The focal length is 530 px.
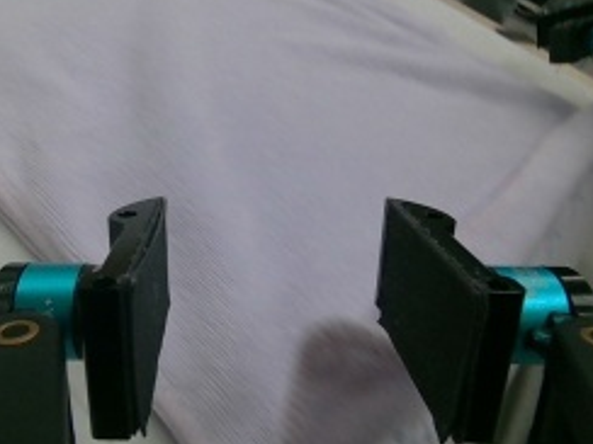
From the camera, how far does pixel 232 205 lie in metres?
0.19

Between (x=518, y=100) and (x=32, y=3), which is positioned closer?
(x=32, y=3)

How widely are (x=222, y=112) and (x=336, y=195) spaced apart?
0.06m

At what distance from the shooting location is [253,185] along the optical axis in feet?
0.69

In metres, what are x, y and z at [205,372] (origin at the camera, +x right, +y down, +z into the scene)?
(-0.025, 0.041, 0.143)

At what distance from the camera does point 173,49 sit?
255mm

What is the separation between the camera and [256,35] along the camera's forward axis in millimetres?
302

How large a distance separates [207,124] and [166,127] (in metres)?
0.02

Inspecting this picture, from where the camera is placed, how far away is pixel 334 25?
1.164ft

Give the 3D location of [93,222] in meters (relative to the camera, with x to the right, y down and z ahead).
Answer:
(-0.067, 0.000, 0.167)

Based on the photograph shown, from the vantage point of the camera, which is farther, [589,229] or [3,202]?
[589,229]

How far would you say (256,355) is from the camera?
15.3cm

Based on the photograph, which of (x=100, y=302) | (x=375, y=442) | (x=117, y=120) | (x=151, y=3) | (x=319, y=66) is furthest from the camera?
(x=319, y=66)

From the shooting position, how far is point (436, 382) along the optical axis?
8.5cm

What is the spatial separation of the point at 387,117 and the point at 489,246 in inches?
3.73

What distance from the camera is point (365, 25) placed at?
0.38m

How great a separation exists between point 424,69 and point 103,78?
0.22 m

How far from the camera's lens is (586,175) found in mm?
322

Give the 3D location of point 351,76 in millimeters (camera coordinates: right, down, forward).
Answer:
(31, -85, 314)

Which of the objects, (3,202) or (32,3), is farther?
(32,3)

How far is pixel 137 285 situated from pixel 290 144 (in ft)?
0.58

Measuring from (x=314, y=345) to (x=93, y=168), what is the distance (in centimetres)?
9.9

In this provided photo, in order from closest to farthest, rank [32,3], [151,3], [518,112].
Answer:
[32,3] → [151,3] → [518,112]
